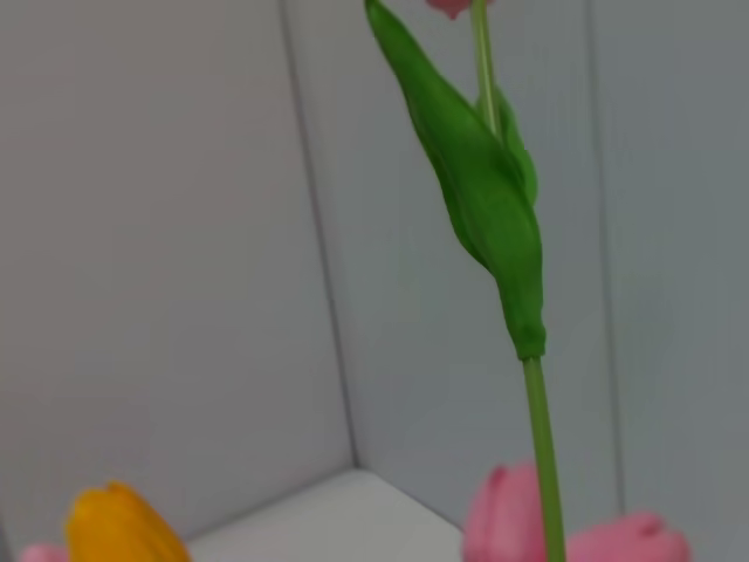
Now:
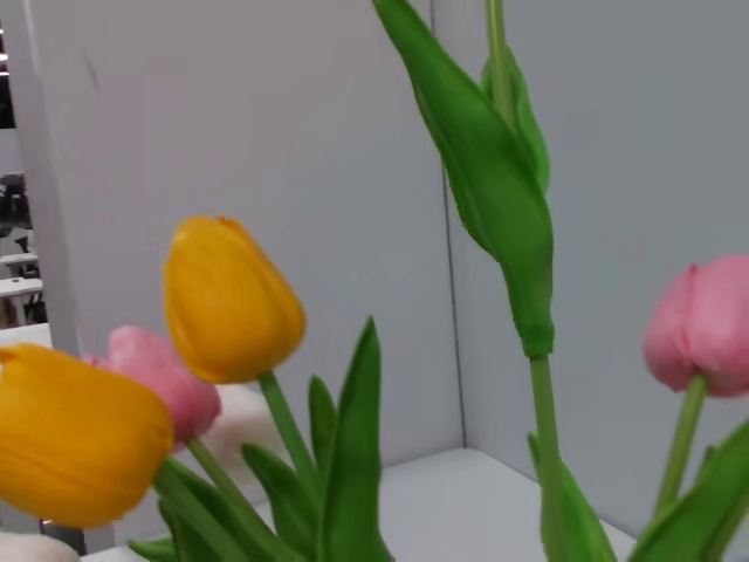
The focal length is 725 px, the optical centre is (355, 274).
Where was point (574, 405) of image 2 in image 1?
[447, 440]
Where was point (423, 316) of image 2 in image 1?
[312, 354]
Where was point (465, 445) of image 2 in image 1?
[356, 466]
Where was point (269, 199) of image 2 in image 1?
[159, 259]
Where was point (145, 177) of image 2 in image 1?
[31, 249]
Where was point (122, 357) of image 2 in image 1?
out of view
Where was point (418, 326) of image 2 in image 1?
[308, 363]
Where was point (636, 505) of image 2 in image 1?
hidden
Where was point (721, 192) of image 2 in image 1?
[560, 277]
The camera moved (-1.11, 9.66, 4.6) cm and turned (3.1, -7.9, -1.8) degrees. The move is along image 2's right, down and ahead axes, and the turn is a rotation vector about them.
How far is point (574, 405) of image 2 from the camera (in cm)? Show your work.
Match in image 1: (447, 440)
Lens distortion: small
Without the rotation = (447, 440) rotated by (-3.1, 7.9, 1.8) degrees = (547, 492)
Disparity in y = 492 - 405 = 87 px
Pixels from centre = 492 - 274 = 218 px
Depth = (focal length * move down - pixels from centre * move ahead) / disparity = (725 * 9.66 - 218 * 4.6) / 87 = (7003.5 - 1002.8) / 87 = 6000.7 / 87 = 69.0 cm
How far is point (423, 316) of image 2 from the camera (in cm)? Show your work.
Match in image 1: (312, 354)
Lens distortion: small
Without the rotation = (312, 354) rotated by (-3.1, 7.9, 1.8) degrees = (409, 394)
Disparity in y = 394 - 316 = 78 px
Pixels from centre = 394 - 274 = 120 px
Depth = (focal length * move down - pixels from centre * move ahead) / disparity = (725 * 9.66 - 120 * 4.6) / 78 = (7003.5 - 552) / 78 = 6451.5 / 78 = 82.7 cm
